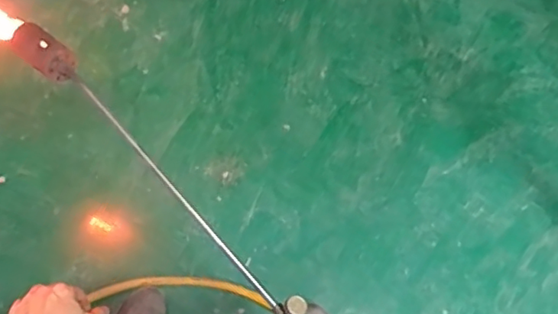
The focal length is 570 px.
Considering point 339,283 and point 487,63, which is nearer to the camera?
point 339,283

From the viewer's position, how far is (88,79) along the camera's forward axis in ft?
4.391

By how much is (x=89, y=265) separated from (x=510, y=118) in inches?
39.75

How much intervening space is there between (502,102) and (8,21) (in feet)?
3.568

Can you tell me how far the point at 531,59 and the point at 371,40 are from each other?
38.5cm

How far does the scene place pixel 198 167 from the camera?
127.6 centimetres

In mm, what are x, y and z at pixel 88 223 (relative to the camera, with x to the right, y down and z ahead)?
(-419, 146, 1210)

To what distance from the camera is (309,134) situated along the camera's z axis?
1.323 metres

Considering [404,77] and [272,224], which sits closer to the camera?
[272,224]

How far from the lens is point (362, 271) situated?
3.935 feet

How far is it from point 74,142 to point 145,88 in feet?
0.698

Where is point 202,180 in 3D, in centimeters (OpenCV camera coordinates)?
(-17.2, 5.4, 125.9)

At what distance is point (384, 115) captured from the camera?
135.1 cm

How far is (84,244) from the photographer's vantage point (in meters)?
1.194

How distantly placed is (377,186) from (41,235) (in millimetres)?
750

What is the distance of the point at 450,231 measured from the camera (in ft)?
4.099

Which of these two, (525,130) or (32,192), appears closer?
(32,192)

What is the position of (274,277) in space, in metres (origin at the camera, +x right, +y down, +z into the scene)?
(-0.013, 0.254, 1.185)

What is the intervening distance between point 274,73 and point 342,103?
182mm

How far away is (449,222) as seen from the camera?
49.48 inches

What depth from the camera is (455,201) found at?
4.194 ft
